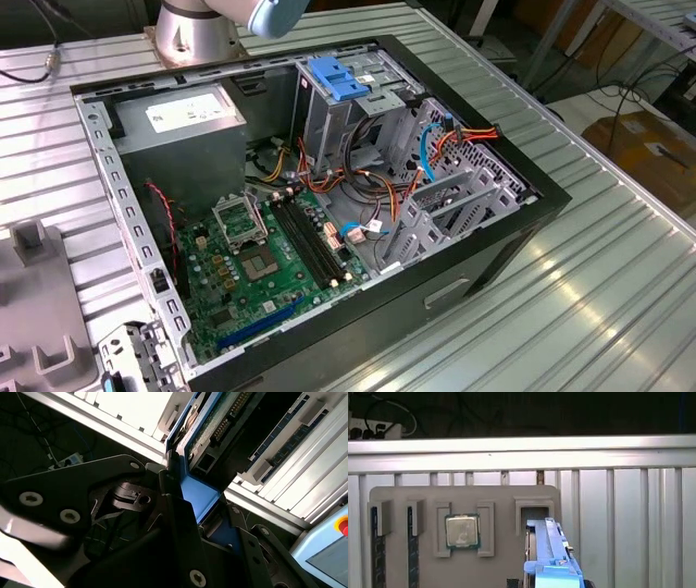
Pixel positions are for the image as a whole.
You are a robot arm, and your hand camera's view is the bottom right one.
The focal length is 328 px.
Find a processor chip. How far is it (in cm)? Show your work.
Position in the image: (463, 531)
Endpoints: (462, 514), (462, 547)
Apparent span = 547 - 514 = 33 px
True span: about 3.5 cm
Depth = focal length * true span / apparent span = 328 * 3.5 / 33 = 34.8 cm
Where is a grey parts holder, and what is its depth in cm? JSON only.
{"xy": [426, 500], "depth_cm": 35.6}
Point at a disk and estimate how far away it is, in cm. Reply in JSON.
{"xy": [556, 582], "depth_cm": 12.9}
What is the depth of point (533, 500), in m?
0.347
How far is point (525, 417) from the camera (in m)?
1.208
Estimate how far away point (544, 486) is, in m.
0.364
